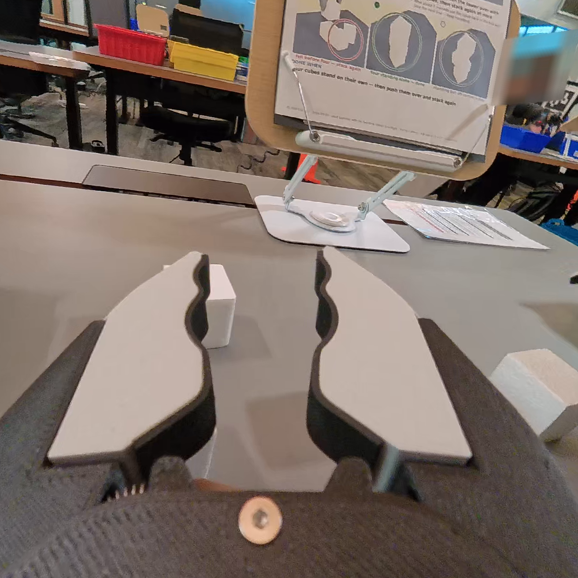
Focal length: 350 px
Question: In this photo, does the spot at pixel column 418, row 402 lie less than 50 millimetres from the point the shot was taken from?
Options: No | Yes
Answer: No

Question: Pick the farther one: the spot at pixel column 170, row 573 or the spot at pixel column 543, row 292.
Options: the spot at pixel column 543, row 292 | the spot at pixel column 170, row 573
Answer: the spot at pixel column 543, row 292

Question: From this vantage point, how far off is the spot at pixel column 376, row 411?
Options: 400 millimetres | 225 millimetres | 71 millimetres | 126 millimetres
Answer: 71 millimetres

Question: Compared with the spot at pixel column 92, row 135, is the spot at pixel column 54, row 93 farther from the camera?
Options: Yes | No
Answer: Yes

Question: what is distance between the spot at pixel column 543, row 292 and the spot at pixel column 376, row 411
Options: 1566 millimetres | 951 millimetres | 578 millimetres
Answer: 578 millimetres

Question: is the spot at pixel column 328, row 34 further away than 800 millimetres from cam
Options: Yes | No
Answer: No

